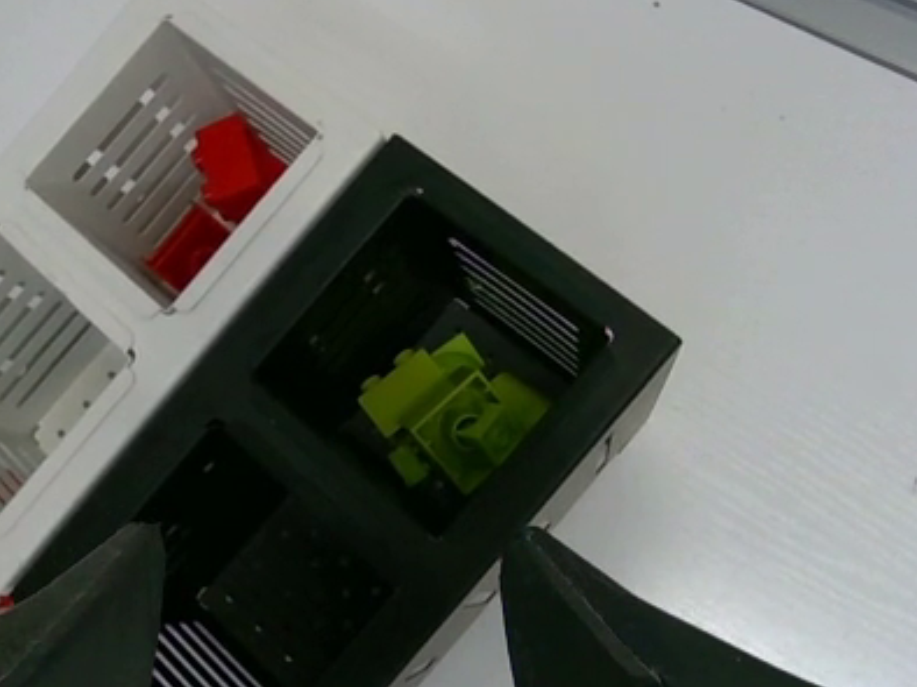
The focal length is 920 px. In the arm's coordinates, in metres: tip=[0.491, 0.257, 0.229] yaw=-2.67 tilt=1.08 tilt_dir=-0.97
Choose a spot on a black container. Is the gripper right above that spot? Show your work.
Black container: pixel (322, 576)
Spot straight below the gripper: (433, 570)
Error right in the image ≈ -0.062 m
Error up in the image ≈ 0.002 m
Image right, in the arm's axes = (cos(yaw), sin(yaw)) = (cos(-2.67), sin(-2.67)) = (-0.891, -0.454)
Image up, in the arm's axes = (-sin(yaw), cos(yaw)) = (0.454, -0.891)
Move = error right * image right + error up * image up = -0.062 * (-0.891, -0.454) + 0.002 * (0.454, -0.891) = (0.056, 0.026) m
New position = tip + move = (0.491, 0.257) + (0.056, 0.026) = (0.547, 0.283) m
Distance to move = sqrt(0.056^2 + 0.026^2) = 0.062 m
Lined up (within 0.02 m)? 0.062 >= 0.02, so no
